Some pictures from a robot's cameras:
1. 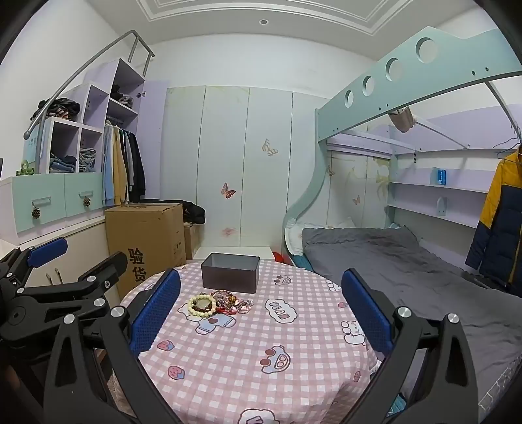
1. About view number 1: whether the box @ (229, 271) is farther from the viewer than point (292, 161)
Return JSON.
{"result": false}
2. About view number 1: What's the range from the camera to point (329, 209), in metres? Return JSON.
{"result_m": 1.80}
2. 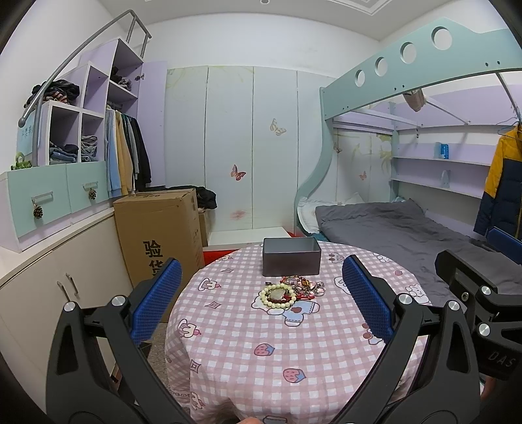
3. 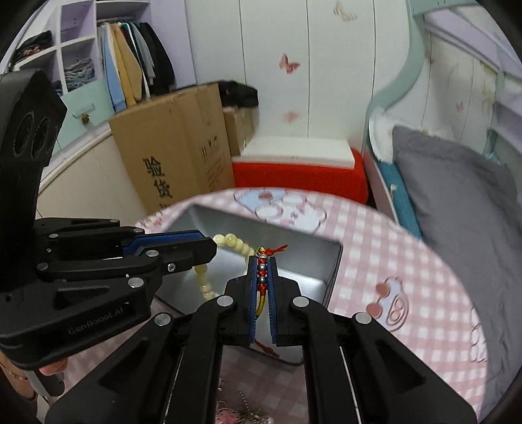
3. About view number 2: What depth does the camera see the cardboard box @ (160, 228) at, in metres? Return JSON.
{"result_m": 0.94}
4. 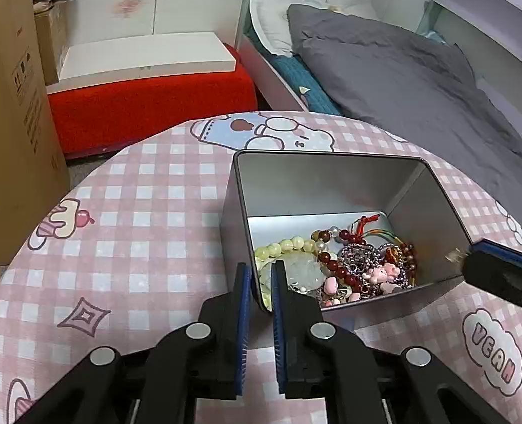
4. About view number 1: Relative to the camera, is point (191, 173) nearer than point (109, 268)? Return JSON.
{"result": false}
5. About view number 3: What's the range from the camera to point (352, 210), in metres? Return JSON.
{"result_m": 0.25}
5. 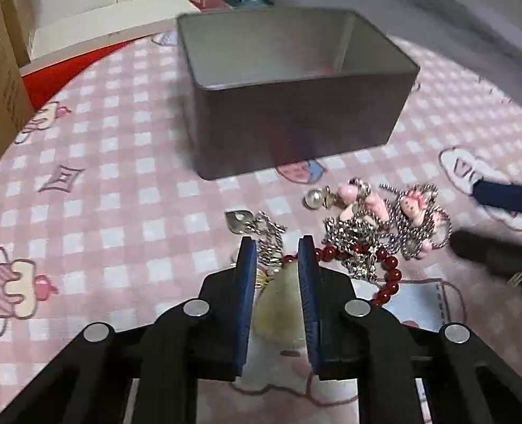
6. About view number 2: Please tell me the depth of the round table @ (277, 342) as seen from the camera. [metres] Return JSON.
{"result_m": 0.26}
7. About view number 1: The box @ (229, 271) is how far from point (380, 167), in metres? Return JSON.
{"result_m": 1.95}
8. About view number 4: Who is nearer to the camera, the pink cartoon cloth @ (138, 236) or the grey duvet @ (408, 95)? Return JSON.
{"result": "pink cartoon cloth"}
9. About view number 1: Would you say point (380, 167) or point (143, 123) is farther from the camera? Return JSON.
{"result": "point (380, 167)"}
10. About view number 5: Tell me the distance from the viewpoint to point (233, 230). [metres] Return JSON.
{"result_m": 0.18}
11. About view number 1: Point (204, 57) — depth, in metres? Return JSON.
{"result_m": 1.48}
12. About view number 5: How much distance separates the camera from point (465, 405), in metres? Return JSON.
{"result_m": 0.05}
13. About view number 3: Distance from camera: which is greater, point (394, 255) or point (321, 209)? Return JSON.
{"result": "point (321, 209)"}
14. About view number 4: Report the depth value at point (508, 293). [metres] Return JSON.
{"result_m": 0.10}
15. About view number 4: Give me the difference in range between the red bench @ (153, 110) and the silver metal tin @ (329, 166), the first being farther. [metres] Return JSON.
{"result_m": 0.80}
